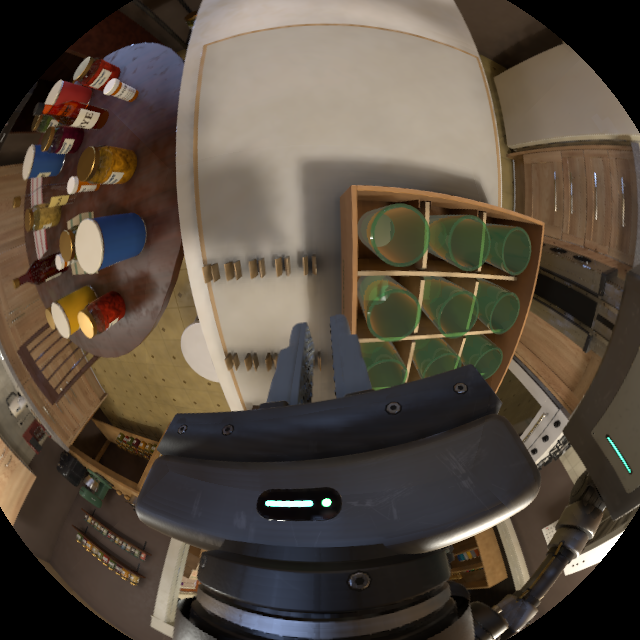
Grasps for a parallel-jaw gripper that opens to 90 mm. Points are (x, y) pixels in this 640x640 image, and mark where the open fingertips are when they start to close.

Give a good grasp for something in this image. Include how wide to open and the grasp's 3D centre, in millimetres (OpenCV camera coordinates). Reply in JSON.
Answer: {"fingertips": [[248, 340], [256, 376]], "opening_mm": 63, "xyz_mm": [-96, 56, 303]}

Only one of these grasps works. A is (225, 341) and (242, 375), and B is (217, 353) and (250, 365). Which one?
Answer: A

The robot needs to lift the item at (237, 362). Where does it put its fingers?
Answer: [[231, 374], [235, 342]]

